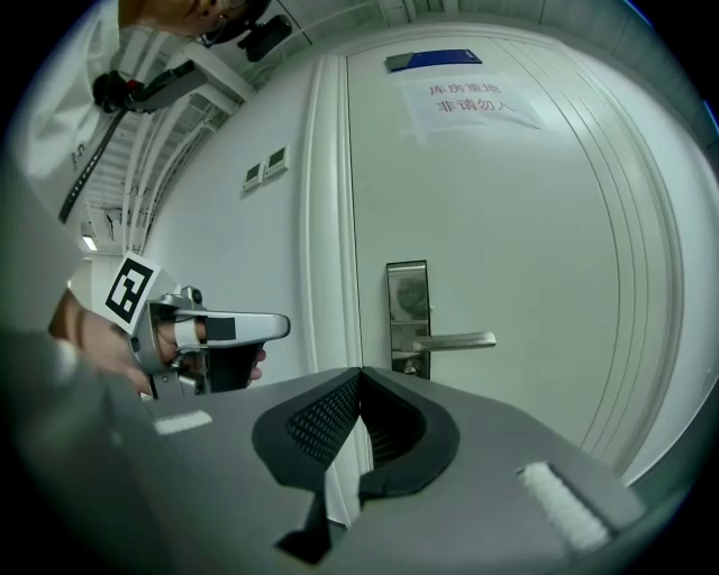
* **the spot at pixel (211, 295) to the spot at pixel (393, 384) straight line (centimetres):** 73.7
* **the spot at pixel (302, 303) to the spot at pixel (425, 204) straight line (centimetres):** 30.3
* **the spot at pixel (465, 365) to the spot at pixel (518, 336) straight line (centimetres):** 10.5
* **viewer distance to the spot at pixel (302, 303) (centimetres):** 33.5
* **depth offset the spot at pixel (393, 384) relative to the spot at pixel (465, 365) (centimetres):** -17.5
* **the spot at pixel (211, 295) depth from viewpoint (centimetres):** 51.9
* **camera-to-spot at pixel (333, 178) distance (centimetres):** 32.9
